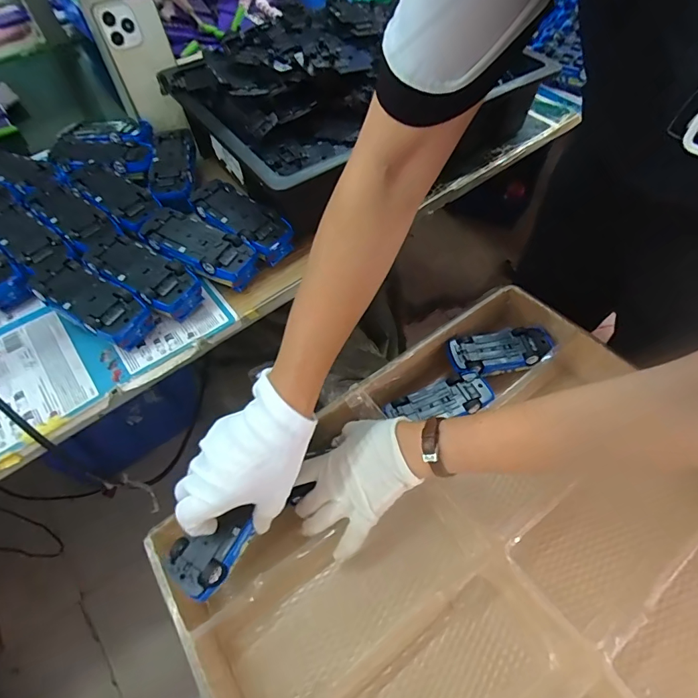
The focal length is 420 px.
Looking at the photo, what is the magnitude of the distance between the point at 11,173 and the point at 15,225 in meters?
0.11

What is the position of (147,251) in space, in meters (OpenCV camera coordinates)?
(-0.214, -0.104, 0.451)

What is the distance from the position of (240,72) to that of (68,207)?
26.0 centimetres

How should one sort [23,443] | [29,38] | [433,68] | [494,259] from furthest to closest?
[494,259]
[29,38]
[23,443]
[433,68]

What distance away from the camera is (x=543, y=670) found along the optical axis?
1.251 ft

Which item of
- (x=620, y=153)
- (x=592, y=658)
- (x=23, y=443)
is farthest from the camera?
(x=620, y=153)

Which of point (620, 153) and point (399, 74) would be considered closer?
point (399, 74)

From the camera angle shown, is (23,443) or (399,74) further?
(23,443)

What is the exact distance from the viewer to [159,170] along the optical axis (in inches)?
21.14

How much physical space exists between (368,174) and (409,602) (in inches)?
15.76

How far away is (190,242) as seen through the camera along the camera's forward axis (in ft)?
1.51

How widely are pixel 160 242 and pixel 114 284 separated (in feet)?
0.22

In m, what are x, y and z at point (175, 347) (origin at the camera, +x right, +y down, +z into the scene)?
(-0.178, -0.002, 0.435)

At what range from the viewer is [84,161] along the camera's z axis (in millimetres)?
547

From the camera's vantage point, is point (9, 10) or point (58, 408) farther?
point (9, 10)

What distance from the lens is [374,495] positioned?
0.40 meters

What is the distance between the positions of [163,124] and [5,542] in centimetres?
82.0

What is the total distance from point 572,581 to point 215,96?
66.8cm

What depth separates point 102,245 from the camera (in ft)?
1.49

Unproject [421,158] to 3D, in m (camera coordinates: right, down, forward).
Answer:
(0.054, -0.141, 0.314)

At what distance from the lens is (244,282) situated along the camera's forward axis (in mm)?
475

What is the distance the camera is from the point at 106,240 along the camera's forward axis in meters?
0.46

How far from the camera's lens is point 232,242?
0.46 meters
